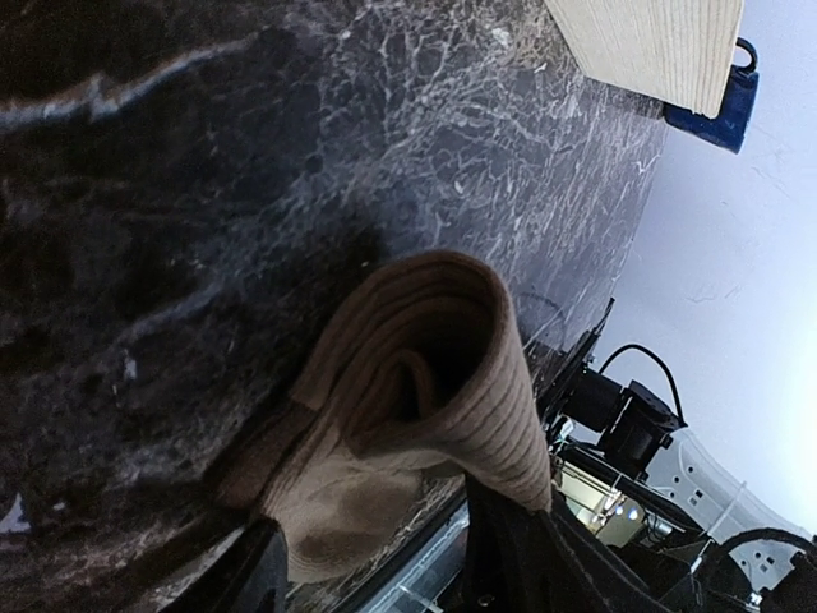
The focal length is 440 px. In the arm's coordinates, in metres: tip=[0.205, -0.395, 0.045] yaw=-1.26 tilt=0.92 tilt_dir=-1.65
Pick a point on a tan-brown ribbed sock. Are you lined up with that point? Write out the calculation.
Tan-brown ribbed sock: at (412, 383)
Going straight down, the gripper lands at: (339, 485)
Error right in the picture ≈ 0.023 m
Error up in the picture ≈ 0.022 m
Picture right, in the arm's axes = (cos(yaw), sin(yaw)) = (cos(-1.26), sin(-1.26)) = (0.306, -0.952)
Picture up, in the arm's axes = (-sin(yaw), cos(yaw)) = (0.952, 0.306)
Move = error right × picture right + error up × picture up = 0.023 × (0.306, -0.952) + 0.022 × (0.952, 0.306) = (0.028, -0.015) m
New position = tip + move = (0.205, -0.395) + (0.028, -0.015) = (0.233, -0.410) m
Length of the move = √(0.028² + (-0.015)²) = 0.032 m
Lined up (within 0.02 m)? 0.032 ≥ 0.02, so no
